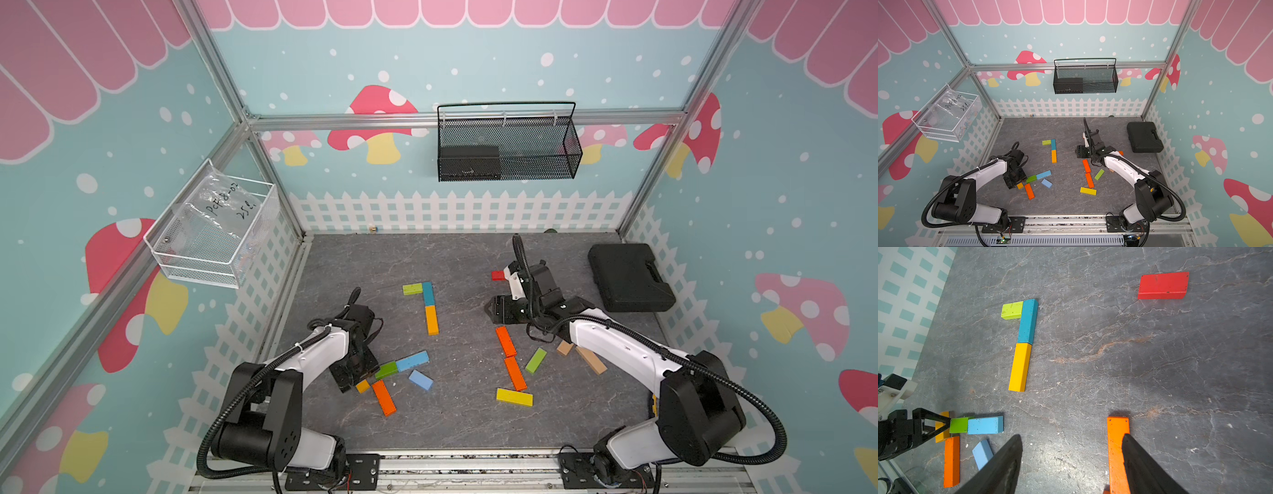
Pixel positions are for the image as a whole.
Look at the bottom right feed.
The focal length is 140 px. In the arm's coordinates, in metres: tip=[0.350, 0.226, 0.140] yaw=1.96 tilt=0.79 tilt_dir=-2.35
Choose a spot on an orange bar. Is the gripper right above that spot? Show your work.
Orange bar: at (1117, 439)
Where the gripper would land: (1103, 423)
Gap right in the picture ~ 0.020 m
Gap up in the picture ~ -0.016 m
Picture right, in the arm's axes = (cos(yaw), sin(yaw)) = (cos(1.96), sin(1.96)) = (-0.379, 0.925)
Picture up, in the arm's axes = (-sin(yaw), cos(yaw)) = (-0.925, -0.379)
Move = gap right * picture right + gap up * picture up = 0.020 * (-0.379, 0.925) + (-0.016) * (-0.925, -0.379) = (0.007, 0.025) m
Target = tip + move = (0.350, 0.226) + (0.007, 0.025) = (0.357, 0.251) m
Distance to move = sqrt(0.007**2 + 0.025**2) = 0.026 m
Lined up (within 0.02 m)? 0.026 >= 0.02, so no
